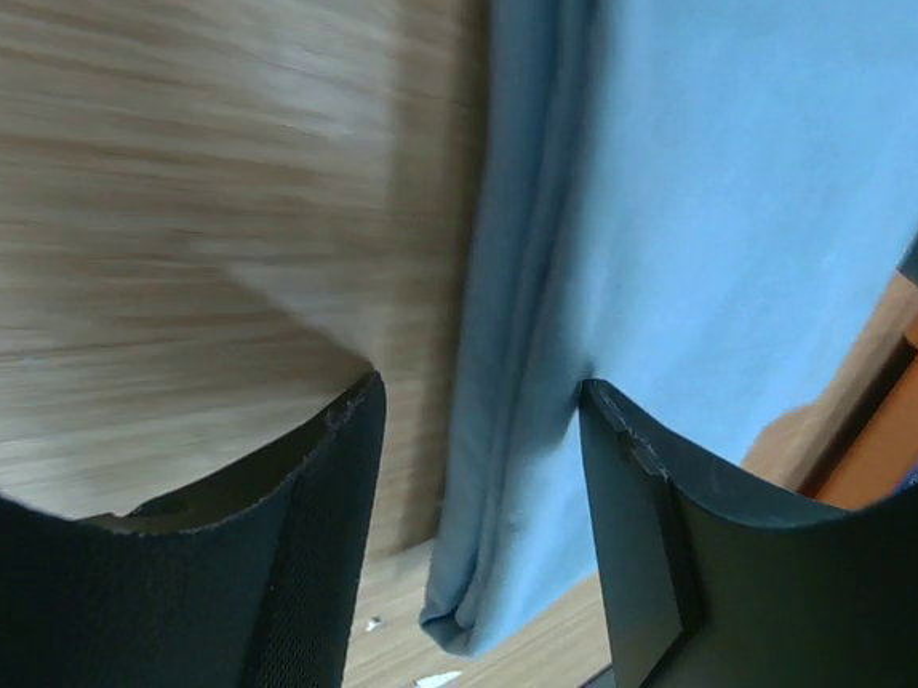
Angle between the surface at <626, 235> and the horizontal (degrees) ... 6
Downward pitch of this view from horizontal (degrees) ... 38
